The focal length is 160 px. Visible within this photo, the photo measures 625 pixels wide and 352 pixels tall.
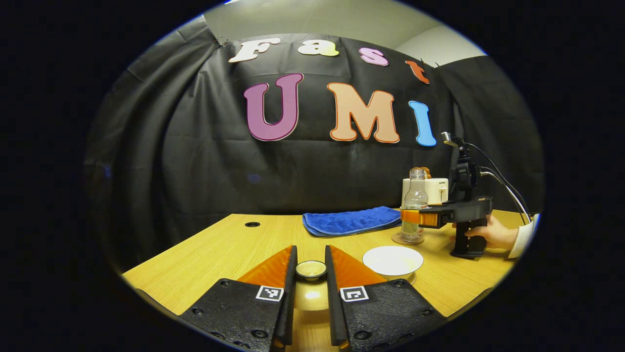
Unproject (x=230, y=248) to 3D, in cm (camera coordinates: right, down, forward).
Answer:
(-17.8, 17.2, 28.2)

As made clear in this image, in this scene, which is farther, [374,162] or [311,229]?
[374,162]

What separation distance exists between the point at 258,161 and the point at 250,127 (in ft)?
0.538

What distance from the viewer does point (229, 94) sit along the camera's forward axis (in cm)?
56.3

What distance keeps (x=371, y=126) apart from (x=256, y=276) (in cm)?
67.0

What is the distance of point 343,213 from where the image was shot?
0.541m

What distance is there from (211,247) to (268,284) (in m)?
0.295

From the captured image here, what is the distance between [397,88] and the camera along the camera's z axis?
59.7 centimetres

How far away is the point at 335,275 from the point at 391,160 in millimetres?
649

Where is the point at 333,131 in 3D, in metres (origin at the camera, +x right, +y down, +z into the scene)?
(0.090, -0.212, 0.583)

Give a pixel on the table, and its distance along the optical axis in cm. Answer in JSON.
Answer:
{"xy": [210, 249], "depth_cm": 25.7}

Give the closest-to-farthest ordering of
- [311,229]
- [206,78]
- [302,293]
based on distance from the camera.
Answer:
[302,293], [311,229], [206,78]

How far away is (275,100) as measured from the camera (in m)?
0.571

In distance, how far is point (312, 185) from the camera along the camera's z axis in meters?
0.610

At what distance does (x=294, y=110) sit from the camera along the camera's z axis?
22.16 inches

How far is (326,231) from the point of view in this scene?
0.387 m

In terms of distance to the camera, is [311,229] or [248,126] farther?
[248,126]

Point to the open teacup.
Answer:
(392, 260)

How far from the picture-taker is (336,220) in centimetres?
46.5

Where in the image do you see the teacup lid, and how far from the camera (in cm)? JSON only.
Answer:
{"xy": [311, 269], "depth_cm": 9.8}
